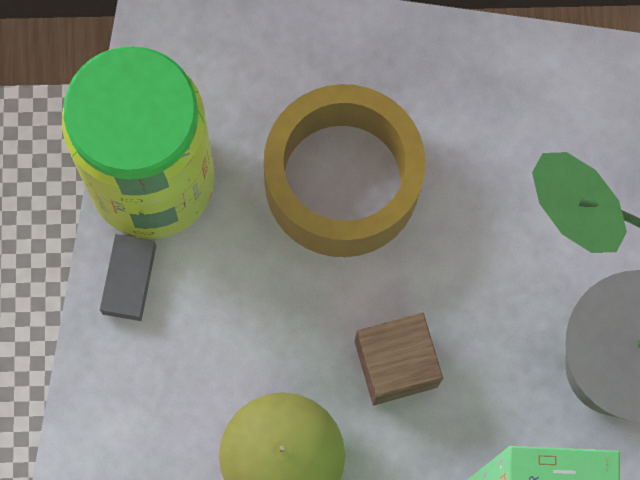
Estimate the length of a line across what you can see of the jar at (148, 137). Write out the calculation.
Real size: about 7.8 cm
Edges: (78, 170), (204, 113)
Size in pixels = sqrt((204 - 78)^2 + (170 - 113)^2) = 138 px
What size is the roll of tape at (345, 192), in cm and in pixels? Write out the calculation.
Real size: about 10.8 cm
Edges: (345, 84), (345, 256)
Size in pixels = 256 - 84 = 172 px
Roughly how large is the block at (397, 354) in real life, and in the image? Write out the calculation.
Real size: about 4.8 cm
Edges: (388, 322), (409, 395)
Size in pixels = sqrt((409 - 388)^2 + (395 - 322)^2) = 76 px
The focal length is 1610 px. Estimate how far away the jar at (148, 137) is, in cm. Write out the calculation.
Distance from the camera = focal length * real size / size in pixels = 1610 * 7.8 / 138 = 91.0 cm
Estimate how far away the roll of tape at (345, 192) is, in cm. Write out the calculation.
Distance from the camera = focal length * real size / size in pixels = 1610 * 10.8 / 172 = 101.1 cm
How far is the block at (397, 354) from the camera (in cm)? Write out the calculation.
Distance from the camera = focal length * real size / size in pixels = 1610 * 4.8 / 76 = 101.7 cm
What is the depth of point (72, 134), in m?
0.892
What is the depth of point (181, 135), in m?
0.893
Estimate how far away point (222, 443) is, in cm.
95.7
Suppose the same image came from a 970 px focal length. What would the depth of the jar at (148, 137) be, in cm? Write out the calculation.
Distance from the camera = focal length * real size / size in pixels = 970 * 7.8 / 138 = 54.8 cm
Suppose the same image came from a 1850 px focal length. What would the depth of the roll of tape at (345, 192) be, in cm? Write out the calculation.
Distance from the camera = focal length * real size / size in pixels = 1850 * 10.8 / 172 = 116.2 cm
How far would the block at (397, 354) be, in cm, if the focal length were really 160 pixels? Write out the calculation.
Distance from the camera = focal length * real size / size in pixels = 160 * 4.8 / 76 = 10.1 cm
